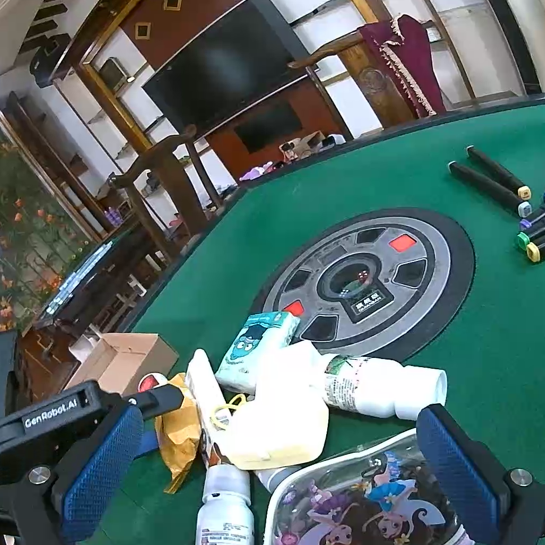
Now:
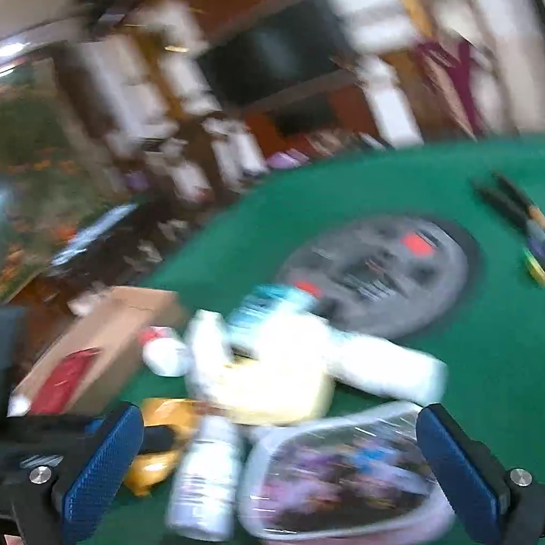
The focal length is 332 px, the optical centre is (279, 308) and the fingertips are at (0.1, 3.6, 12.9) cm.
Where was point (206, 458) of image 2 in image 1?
[218, 511]
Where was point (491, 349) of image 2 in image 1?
[496, 346]
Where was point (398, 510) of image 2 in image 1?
out of view
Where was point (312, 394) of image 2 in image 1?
[318, 428]
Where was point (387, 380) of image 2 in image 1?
[391, 401]
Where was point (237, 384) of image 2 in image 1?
[240, 428]
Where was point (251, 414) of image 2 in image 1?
[258, 459]
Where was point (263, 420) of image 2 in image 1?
[271, 463]
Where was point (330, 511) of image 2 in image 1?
out of view
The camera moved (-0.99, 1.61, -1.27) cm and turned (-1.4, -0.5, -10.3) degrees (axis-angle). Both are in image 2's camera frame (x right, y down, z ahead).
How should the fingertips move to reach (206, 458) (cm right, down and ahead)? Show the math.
Same point in image 1: (218, 511)
Lens distortion: too large to triangulate
Depth ≈ 17.9 cm
Right of the camera ≈ -4.3 cm
Down from the camera ≈ 8.8 cm
From the fingertips = (right, down, depth) - fingertips = (-4.3, 8.8, 17.9) - (0.1, 3.6, 12.9) = (-4.4, 5.2, 5.0) cm
Is that point where the fingertips would close? no
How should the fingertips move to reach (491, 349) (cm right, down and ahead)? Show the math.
Same point in image 1: (496, 346)
Lens distortion: too large to triangulate
Depth ≈ 18.5 cm
Right of the camera ≈ 14.0 cm
Down from the camera ≈ 2.7 cm
From the fingertips = (right, down, depth) - fingertips = (14.0, 2.7, 18.5) - (0.1, 3.6, 12.9) = (13.9, -0.9, 5.6) cm
Is that point where the fingertips would close? no
